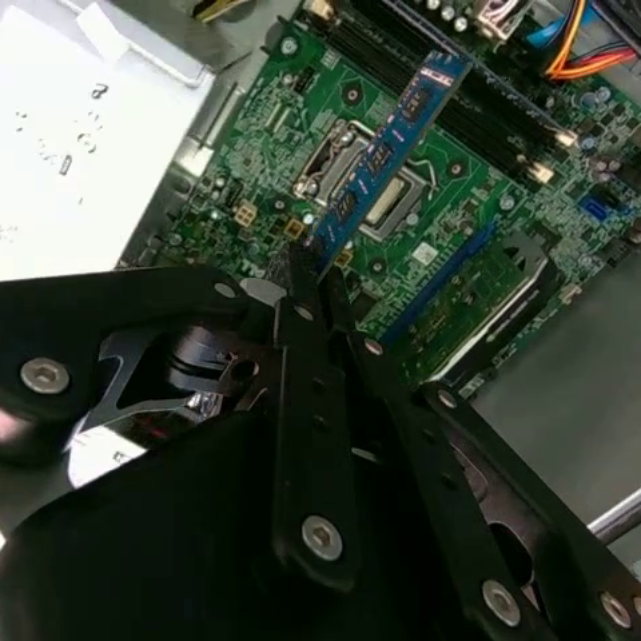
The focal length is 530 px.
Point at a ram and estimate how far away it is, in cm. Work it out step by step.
Location: (390, 148)
Endpoints: (321, 247), (453, 55)
Size in pixels = √((453 − 321)² + (247 − 55)²) = 233 px
Actual size ≈ 6.4 cm
Distance = focal length × actual size ÷ size in pixels = 530 × 6.4 ÷ 233 = 14.6 cm
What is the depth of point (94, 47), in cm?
15.9
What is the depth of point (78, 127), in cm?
17.1
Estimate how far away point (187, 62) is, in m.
0.160
